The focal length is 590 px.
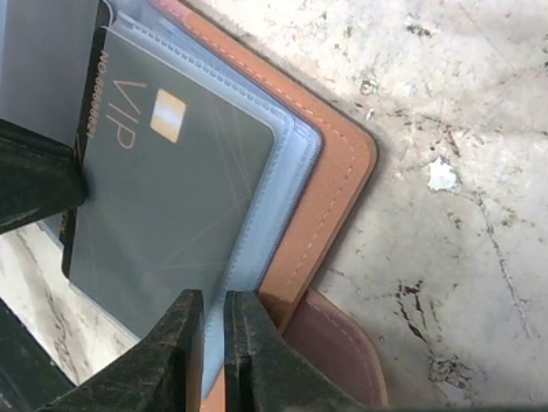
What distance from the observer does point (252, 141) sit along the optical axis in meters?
0.135

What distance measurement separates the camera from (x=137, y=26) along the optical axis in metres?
0.153

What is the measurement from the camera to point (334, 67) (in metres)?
0.125

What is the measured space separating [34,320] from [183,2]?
0.162m

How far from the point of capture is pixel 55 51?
0.585 ft

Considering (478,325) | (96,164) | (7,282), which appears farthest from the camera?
(7,282)

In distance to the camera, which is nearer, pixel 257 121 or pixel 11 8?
pixel 257 121

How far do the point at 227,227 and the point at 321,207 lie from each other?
2.8cm

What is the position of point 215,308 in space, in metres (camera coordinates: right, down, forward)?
(-0.016, 0.027, 0.156)

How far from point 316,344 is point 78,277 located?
92 millimetres

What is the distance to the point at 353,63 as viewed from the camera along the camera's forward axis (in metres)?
0.122

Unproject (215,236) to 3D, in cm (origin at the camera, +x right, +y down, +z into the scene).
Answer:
(-1.5, 0.8, 14.9)

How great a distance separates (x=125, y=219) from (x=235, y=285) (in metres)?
0.042

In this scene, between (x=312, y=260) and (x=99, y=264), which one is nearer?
(x=312, y=260)

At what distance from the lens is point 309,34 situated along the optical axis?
0.127m

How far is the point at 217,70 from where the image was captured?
0.453 ft

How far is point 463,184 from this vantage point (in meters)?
0.112
